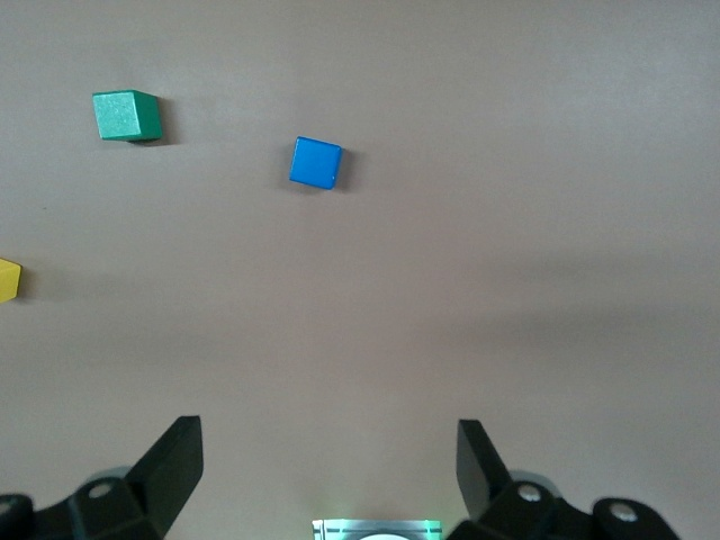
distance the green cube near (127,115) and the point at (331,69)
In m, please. 0.236 meters
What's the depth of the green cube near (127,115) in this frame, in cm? 48.3 centimeters
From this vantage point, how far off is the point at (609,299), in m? 0.563 meters
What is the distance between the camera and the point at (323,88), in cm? 51.4 centimeters
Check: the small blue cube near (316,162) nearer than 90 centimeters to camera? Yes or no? Yes
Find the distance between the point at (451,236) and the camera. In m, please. 0.551 meters
